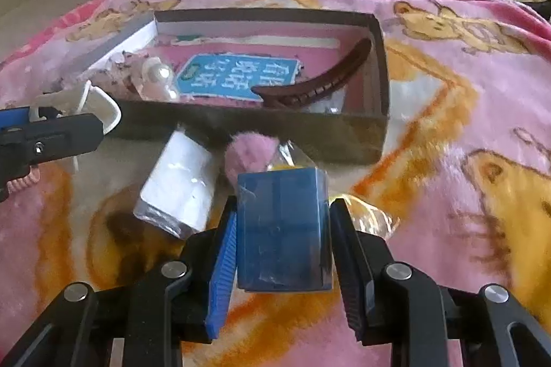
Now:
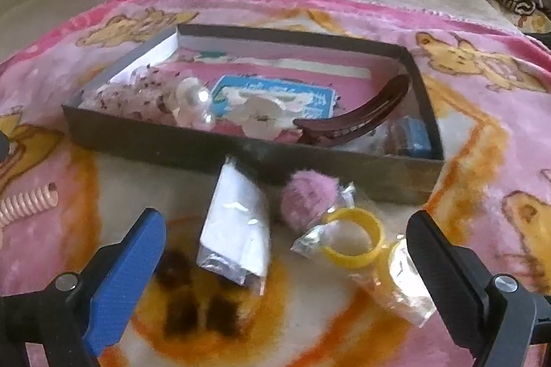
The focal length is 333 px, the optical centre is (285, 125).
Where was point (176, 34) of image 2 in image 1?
[154, 21]
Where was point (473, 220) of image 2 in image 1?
[428, 178]
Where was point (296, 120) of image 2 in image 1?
[254, 89]
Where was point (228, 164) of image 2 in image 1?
[178, 130]
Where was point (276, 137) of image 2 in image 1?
[237, 107]
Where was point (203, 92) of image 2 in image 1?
[164, 69]
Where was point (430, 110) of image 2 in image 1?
[385, 71]
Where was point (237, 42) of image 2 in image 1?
[210, 23]
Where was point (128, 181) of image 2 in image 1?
[99, 155]
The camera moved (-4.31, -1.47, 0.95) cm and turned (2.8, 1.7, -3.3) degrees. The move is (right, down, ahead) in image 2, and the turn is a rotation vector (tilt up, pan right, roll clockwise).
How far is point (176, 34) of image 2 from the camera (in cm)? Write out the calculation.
Same point in image 1: (154, 21)
Lens distortion: too large to triangulate
Depth by eye ~ 41.7 cm
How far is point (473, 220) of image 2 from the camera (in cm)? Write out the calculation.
Same point in image 1: (428, 178)
Lens distortion: too large to triangulate
Depth by eye ~ 19.3 cm
